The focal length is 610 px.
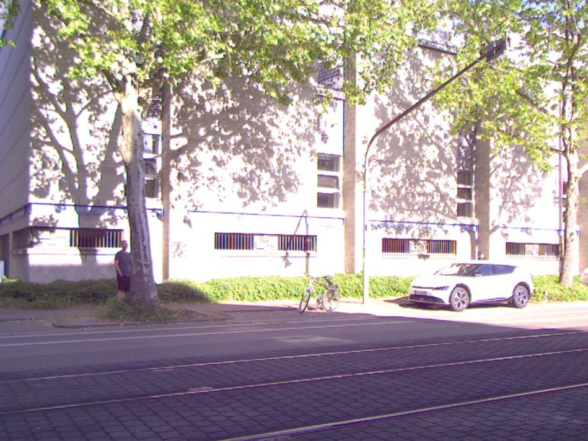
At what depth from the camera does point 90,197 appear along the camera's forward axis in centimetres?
1937

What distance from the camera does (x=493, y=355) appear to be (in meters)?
8.28

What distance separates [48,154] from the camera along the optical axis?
18771mm

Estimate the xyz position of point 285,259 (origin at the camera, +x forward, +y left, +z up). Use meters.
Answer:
(22.97, 0.33, -1.43)

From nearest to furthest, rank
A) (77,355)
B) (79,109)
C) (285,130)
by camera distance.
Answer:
1. (77,355)
2. (79,109)
3. (285,130)

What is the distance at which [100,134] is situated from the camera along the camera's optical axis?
772 inches

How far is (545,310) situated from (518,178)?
46.9ft

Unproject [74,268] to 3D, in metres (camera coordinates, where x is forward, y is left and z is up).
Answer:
(19.01, 6.87, -1.45)

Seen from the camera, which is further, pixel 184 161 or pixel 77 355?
pixel 184 161

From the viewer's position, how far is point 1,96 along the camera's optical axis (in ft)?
81.8

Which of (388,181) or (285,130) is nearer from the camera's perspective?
(285,130)

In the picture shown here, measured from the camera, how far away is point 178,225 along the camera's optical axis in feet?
65.8

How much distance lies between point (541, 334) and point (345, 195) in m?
14.3

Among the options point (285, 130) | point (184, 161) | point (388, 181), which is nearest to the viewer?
point (184, 161)

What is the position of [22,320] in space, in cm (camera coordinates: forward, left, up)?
(1386, 623, -221)

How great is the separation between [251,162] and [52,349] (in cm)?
1379

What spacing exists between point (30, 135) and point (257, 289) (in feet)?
27.6

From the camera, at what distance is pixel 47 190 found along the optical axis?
18700mm

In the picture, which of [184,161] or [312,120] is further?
[312,120]

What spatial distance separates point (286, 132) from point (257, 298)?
683 centimetres

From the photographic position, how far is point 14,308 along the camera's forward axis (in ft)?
50.3

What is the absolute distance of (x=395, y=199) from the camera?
2586 centimetres

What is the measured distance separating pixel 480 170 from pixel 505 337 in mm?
19213
